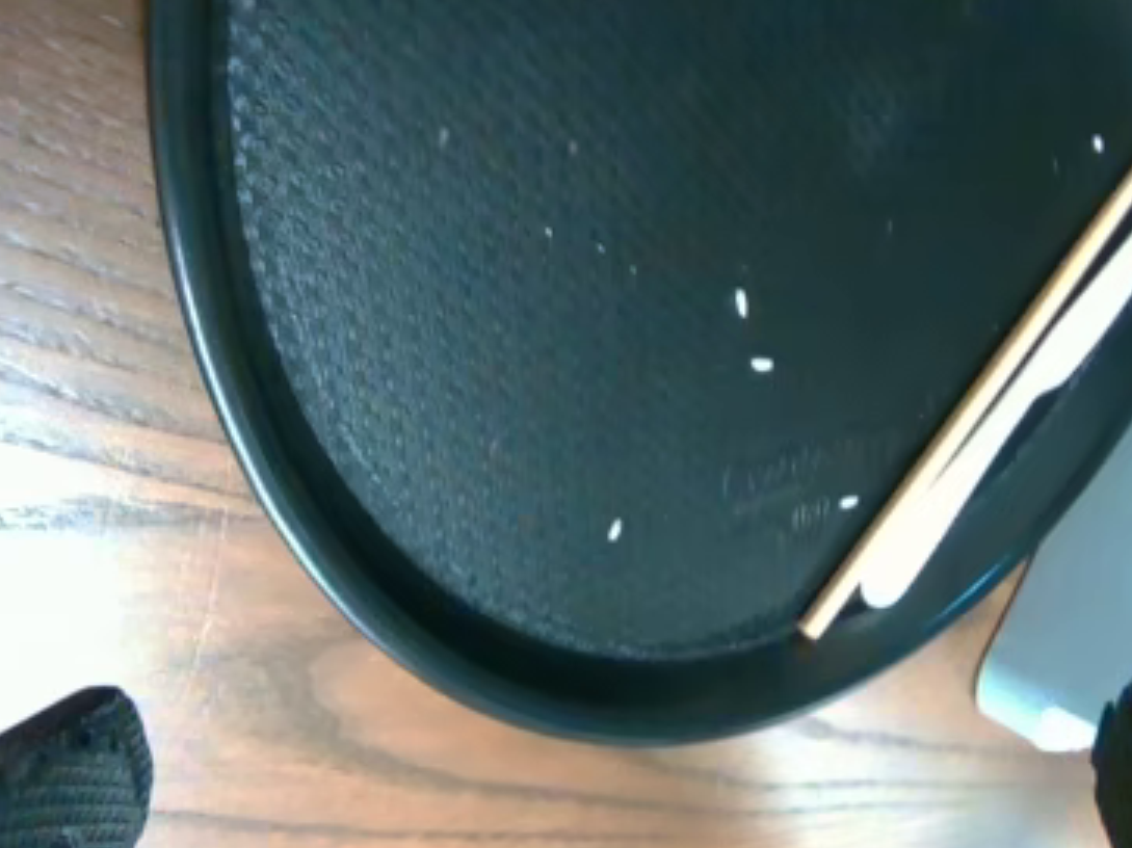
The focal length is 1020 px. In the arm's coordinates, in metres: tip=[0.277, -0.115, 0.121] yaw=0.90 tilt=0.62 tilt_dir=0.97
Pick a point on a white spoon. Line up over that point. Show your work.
White spoon: pixel (1077, 332)
Going straight down, the gripper lands at: (251, 358)
Offset right in the image ≈ 0.280 m
Offset up in the image ≈ -0.056 m (measured parallel to the ground, though from here the point appears above the landing spot)
Image right, in the arm's axes = (cos(yaw), sin(yaw)) = (cos(0.90), sin(0.90)) = (0.622, 0.783)
Image up, in the arm's axes = (-sin(yaw), cos(yaw)) = (-0.783, 0.622)
Move = offset right * image right + offset up * image up = 0.280 * (0.622, 0.783) + (-0.056) * (-0.783, 0.622) = (0.218, 0.184) m
Target = tip + move = (0.277, -0.115) + (0.218, 0.184) = (0.495, 0.069) m
Distance to move = sqrt(0.218^2 + 0.184^2) = 0.285 m
Lined up before the move (within 0.02 m)? 0.285 >= 0.02, so no
